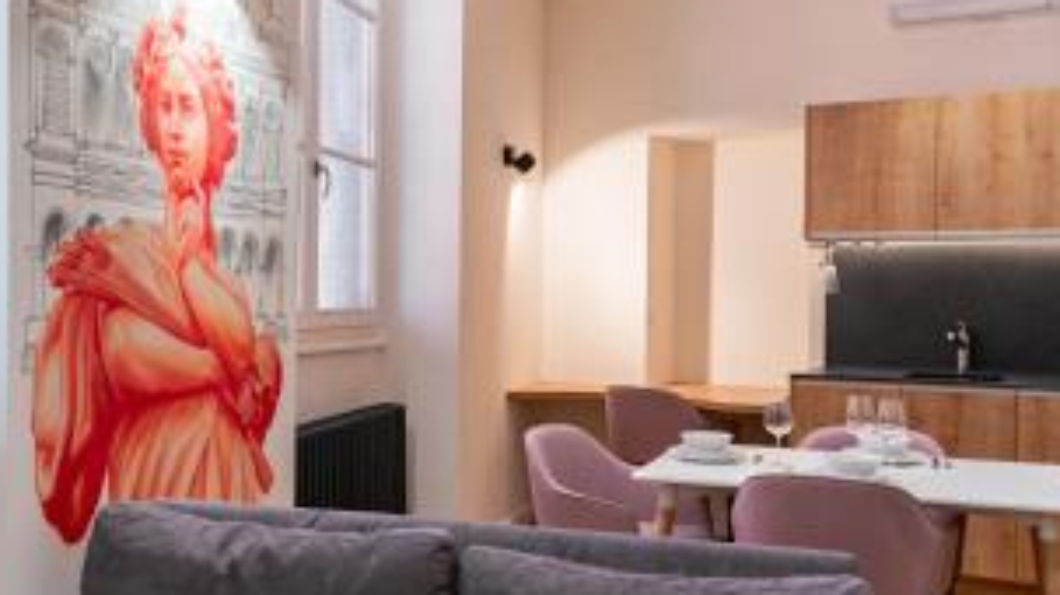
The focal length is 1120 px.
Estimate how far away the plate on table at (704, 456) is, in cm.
354.1
